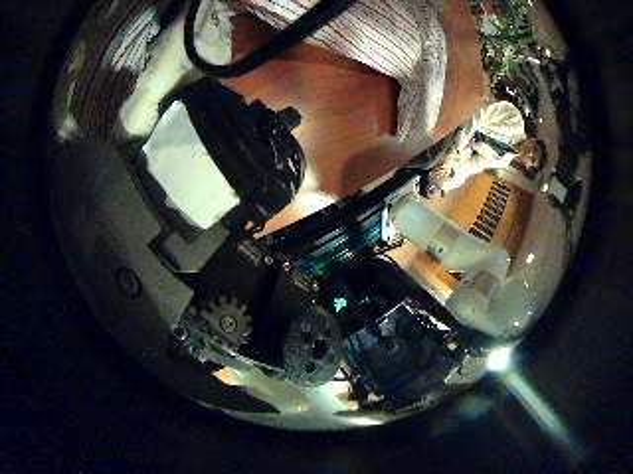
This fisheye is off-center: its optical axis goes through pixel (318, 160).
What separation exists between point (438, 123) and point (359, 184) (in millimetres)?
200

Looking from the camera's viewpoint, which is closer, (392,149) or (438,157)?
(392,149)

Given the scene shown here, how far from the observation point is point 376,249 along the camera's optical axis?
387mm

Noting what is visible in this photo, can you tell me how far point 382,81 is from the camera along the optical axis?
149mm

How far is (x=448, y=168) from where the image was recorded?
66.5 cm

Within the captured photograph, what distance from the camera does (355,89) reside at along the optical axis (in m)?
0.14

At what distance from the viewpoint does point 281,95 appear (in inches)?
4.51

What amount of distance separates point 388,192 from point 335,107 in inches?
10.34

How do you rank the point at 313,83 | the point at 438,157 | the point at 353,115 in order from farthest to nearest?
the point at 438,157, the point at 353,115, the point at 313,83

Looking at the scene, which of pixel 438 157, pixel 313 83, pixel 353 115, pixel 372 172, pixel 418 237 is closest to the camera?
pixel 313 83

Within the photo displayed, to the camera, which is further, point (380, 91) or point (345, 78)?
point (380, 91)

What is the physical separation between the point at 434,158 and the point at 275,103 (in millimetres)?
745

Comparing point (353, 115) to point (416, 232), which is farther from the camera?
point (416, 232)

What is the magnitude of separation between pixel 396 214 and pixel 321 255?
200 mm

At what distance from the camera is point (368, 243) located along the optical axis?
35.5 centimetres

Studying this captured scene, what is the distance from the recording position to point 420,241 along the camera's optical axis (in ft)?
0.85

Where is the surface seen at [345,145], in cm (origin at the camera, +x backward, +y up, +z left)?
(-15.5, 1.5, -2.8)

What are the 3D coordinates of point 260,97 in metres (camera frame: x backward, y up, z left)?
(-0.108, 0.049, 0.046)

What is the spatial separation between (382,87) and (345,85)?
0.169 feet

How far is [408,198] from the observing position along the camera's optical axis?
33.1cm

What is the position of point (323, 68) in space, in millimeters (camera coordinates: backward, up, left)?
(-120, 81, -4)

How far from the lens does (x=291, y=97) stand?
0.389 ft

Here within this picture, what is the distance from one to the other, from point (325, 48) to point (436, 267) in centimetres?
512.6
